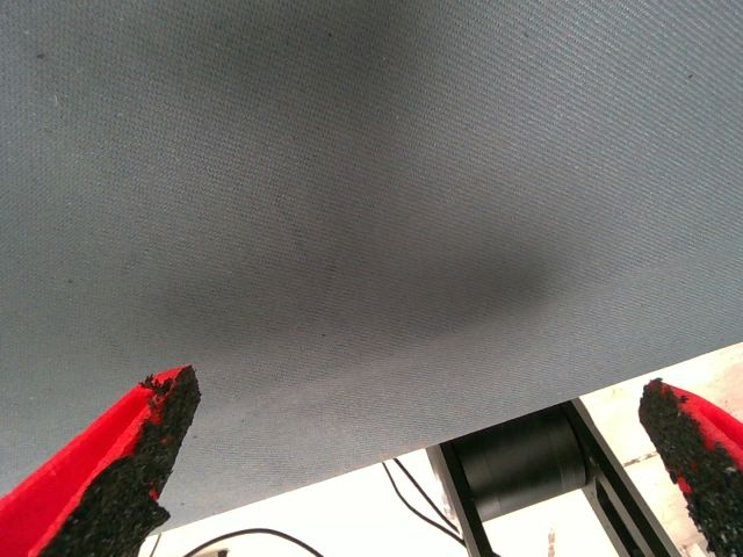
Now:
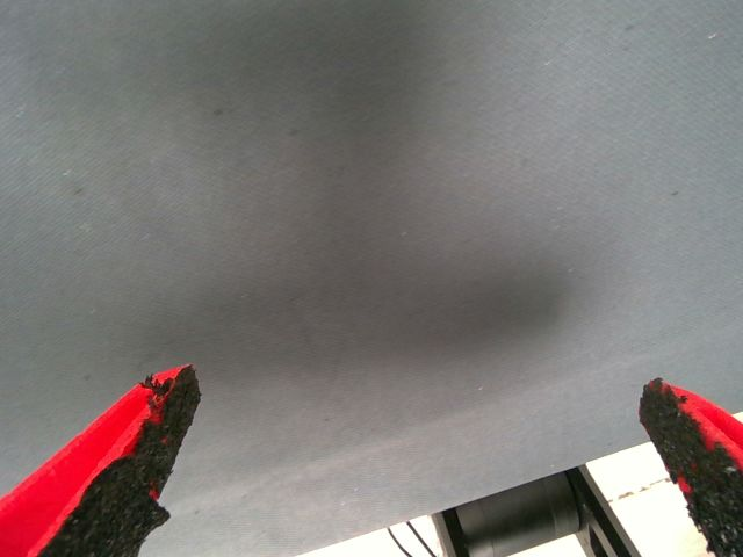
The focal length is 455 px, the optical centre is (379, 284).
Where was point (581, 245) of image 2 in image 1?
[588, 137]
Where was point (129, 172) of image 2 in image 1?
[96, 34]
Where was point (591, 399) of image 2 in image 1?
[599, 320]
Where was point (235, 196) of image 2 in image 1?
[214, 68]
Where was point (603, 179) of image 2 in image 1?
[612, 57]
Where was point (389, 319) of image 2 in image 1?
[385, 220]
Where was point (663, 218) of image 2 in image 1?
[677, 108]
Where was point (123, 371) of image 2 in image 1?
[108, 275]
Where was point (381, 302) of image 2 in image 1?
[376, 199]
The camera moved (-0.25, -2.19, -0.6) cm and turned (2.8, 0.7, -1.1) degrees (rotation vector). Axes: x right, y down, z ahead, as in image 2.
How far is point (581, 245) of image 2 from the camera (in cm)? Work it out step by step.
Match in image 1: (588, 137)
Lens distortion: small
Without the rotation = (588, 137) rotated by (-2.8, -0.7, 1.1) degrees = (581, 166)
Shift in y = 166 − 245 = -79 px
Pixels from centre = 166 − 284 = -118 px
Depth = (focal length × move down − pixels from centre × move ahead) / shift = (455 × (-2.19) − (-118) × (-0.6)) / (-79) = (-996.45 − 70.8) / (-79) = -1067.25 / (-79) = 13.5 cm
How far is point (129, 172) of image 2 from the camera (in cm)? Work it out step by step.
Match in image 1: (96, 34)
Lens distortion: small
Without the rotation = (96, 34) rotated by (-2.8, -0.7, 1.1) degrees = (100, 55)
Shift in y = 55 − 172 = -117 px
Pixels from centre = 55 − 284 = -229 px
Depth = (focal length × move down − pixels from centre × move ahead) / shift = (455 × (-2.19) − (-229) × (-0.6)) / (-117) = (-996.45 − 137.4) / (-117) = -1133.85 / (-117) = 9.7 cm
